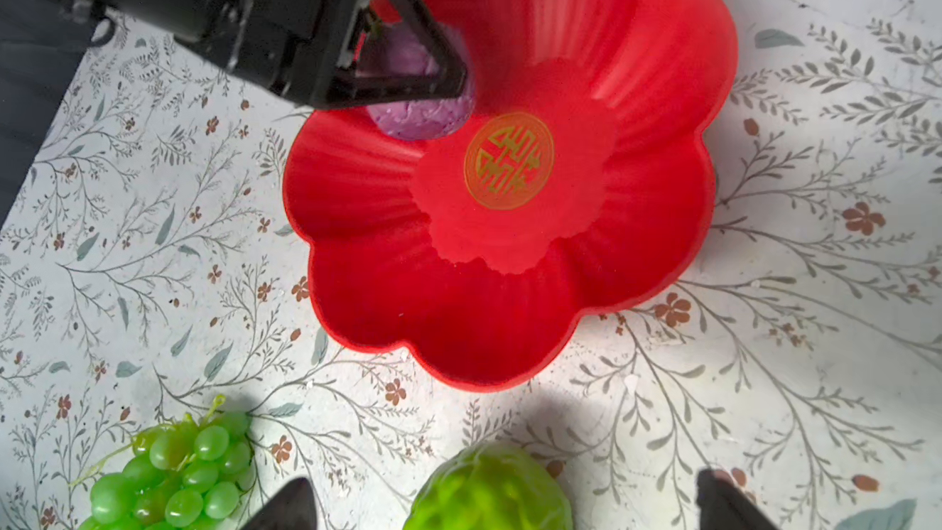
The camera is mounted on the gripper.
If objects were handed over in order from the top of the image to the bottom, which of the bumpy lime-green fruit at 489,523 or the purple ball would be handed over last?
the bumpy lime-green fruit
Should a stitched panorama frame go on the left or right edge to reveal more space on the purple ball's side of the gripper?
left
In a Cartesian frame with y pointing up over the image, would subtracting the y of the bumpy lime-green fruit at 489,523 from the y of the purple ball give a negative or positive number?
positive
